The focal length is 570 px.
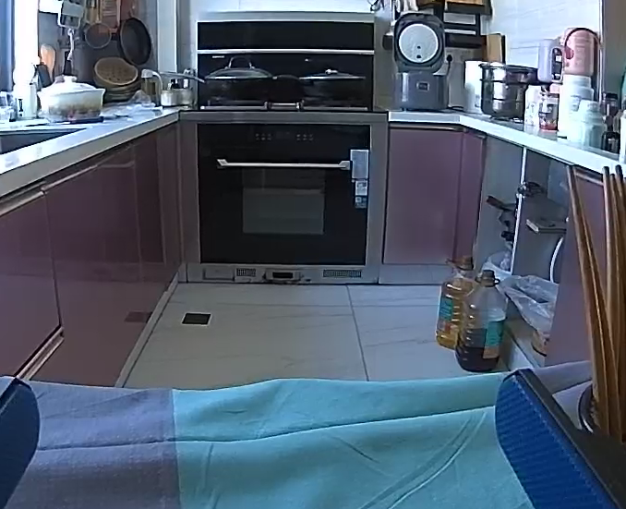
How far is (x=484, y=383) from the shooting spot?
452mm

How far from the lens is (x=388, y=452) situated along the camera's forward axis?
376 millimetres

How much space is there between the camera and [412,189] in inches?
99.90

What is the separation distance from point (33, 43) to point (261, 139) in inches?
42.90

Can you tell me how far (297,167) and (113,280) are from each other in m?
1.094

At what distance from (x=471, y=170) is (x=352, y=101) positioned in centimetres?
64.2

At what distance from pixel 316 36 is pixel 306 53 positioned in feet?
0.415

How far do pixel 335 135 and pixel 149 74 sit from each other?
1037mm

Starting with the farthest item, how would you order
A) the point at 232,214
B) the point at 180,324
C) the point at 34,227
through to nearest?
the point at 232,214
the point at 180,324
the point at 34,227

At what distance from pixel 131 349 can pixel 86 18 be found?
5.379 feet

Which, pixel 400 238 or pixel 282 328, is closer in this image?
pixel 282 328

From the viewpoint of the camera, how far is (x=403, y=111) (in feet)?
8.110

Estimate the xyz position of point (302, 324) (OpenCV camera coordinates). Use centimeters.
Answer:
(-4.0, 27.8, 224.7)

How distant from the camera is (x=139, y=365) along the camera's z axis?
6.124ft

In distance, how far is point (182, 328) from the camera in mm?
2170

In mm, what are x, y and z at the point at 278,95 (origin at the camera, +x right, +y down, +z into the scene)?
(-155, -734, 2558)

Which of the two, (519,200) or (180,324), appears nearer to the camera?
(519,200)

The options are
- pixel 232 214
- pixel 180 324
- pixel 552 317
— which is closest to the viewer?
pixel 552 317

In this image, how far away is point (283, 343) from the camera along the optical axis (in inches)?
83.20

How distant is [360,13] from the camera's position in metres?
2.690

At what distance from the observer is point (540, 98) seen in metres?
1.942

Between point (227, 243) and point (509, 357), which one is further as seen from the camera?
point (227, 243)

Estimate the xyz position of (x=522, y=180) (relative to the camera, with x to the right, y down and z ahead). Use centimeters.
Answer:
(72.4, -24.6, 185.9)
